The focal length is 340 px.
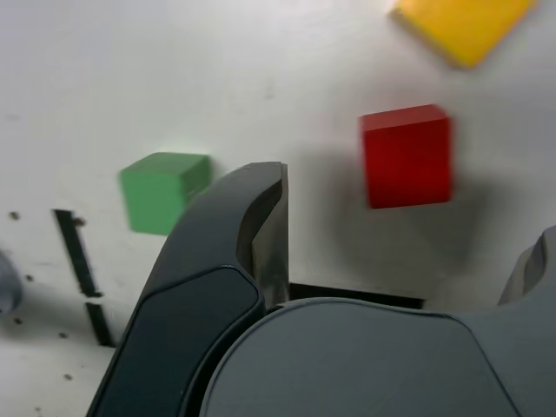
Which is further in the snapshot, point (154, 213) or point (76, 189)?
point (76, 189)

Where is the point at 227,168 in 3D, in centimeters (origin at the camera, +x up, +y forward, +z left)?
(2.7, 22.2, 3.1)

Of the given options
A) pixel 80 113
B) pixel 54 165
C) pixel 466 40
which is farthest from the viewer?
pixel 54 165

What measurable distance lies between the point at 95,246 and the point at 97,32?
167 mm

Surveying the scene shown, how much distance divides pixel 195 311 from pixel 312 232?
167 mm

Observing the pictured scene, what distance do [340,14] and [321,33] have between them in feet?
0.042

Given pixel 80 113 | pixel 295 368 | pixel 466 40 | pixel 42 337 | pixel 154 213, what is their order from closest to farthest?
1. pixel 295 368
2. pixel 466 40
3. pixel 154 213
4. pixel 80 113
5. pixel 42 337

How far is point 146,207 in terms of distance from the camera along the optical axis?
0.664ft

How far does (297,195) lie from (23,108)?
20.5 centimetres

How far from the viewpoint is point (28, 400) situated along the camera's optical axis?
434mm

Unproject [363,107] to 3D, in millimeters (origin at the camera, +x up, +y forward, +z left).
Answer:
(56, 185, -48)

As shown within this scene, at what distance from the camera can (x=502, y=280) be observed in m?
0.213

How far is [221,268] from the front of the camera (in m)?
0.076

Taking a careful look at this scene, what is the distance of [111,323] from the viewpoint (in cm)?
32.7

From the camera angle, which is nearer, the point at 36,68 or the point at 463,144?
the point at 463,144

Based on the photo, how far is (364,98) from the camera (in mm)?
183

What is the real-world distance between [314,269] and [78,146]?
0.191 m

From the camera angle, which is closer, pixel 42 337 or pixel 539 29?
pixel 539 29

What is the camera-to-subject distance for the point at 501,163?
0.181 m

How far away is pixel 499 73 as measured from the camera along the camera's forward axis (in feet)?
0.533

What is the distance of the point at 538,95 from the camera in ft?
0.534

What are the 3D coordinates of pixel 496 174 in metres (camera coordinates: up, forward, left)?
(0.019, 0.184, -0.121)

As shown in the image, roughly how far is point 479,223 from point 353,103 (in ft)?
0.339
